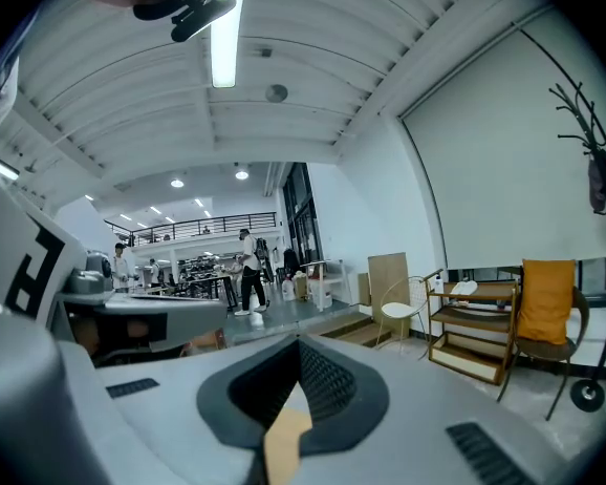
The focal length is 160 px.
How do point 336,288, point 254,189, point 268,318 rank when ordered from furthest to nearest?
point 254,189
point 336,288
point 268,318

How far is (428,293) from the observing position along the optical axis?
1.037 meters

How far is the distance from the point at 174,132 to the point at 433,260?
10.500 ft

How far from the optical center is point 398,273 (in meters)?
1.641

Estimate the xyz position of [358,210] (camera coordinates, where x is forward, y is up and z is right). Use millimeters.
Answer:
(2256, 474, 804)

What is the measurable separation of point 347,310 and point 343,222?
1417 mm

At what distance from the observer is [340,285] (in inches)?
99.94

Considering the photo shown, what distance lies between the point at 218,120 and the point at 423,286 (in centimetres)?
292.4

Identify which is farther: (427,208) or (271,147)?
(271,147)

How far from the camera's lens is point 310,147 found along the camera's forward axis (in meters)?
2.311

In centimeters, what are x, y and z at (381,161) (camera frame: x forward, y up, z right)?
(173.4, 99.6, 94.3)

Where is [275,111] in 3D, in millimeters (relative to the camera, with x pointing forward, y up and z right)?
(1645, 1597, -323)

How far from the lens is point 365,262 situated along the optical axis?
219.8 centimetres

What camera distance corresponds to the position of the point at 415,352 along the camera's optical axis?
1157 mm

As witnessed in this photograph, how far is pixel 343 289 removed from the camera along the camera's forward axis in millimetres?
2465

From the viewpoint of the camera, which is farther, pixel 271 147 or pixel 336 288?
pixel 336 288

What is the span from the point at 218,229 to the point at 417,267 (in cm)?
475.0

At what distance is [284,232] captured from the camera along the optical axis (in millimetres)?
4973

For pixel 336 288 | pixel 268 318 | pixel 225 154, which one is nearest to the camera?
pixel 225 154

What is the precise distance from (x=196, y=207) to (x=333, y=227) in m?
4.217

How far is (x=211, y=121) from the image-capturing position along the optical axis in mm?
1400

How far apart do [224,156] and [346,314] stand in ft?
9.149
